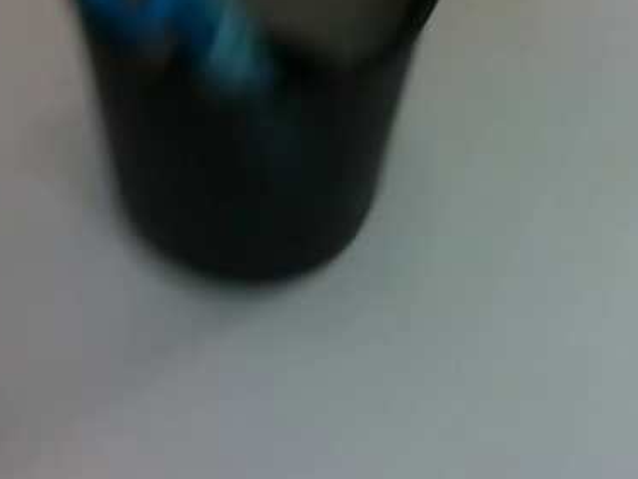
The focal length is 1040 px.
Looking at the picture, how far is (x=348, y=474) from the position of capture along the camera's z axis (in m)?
0.289

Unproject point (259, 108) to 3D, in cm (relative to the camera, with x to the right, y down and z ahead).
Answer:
(-1.2, -2.7, 21.4)

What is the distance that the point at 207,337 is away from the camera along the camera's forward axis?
0.301 metres

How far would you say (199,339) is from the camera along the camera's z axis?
0.301 meters

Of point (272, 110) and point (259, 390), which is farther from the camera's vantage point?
point (259, 390)

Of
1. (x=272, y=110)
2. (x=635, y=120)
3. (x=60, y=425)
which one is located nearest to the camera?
(x=272, y=110)

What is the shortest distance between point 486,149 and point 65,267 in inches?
5.31

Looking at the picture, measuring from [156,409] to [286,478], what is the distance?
0.133ft

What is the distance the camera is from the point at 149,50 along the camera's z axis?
0.224 meters

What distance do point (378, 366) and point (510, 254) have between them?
0.183ft

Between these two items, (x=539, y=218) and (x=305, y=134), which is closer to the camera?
(x=305, y=134)

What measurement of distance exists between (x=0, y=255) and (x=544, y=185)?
16.6cm

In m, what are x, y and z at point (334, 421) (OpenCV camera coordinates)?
(0.004, 0.051, 0.295)

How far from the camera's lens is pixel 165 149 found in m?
0.232

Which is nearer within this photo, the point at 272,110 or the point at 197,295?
the point at 272,110

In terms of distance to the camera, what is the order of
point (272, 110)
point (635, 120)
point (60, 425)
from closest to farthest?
point (272, 110)
point (60, 425)
point (635, 120)

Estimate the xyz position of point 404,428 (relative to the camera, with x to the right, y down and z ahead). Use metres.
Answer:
(0.024, 0.054, 0.296)

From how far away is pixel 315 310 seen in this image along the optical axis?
0.307m

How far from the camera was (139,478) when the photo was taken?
0.933 feet

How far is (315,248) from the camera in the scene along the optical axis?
0.925 feet

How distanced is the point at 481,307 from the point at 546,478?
5.3cm

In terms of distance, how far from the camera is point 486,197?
327mm

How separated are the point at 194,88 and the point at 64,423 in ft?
0.384
